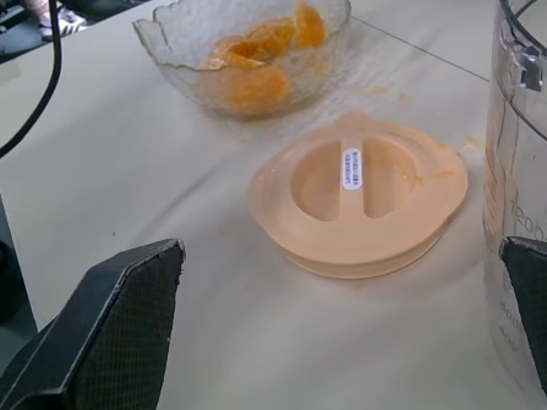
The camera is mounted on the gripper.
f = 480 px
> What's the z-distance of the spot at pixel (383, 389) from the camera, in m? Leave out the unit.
0.23
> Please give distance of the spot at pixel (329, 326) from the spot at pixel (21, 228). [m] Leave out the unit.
0.25
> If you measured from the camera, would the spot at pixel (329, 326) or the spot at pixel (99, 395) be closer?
spot at pixel (99, 395)
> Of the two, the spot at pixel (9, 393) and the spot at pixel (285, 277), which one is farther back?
spot at pixel (285, 277)
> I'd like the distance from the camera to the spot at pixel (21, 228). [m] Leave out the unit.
0.37
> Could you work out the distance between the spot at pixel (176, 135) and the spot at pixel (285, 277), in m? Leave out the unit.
0.18
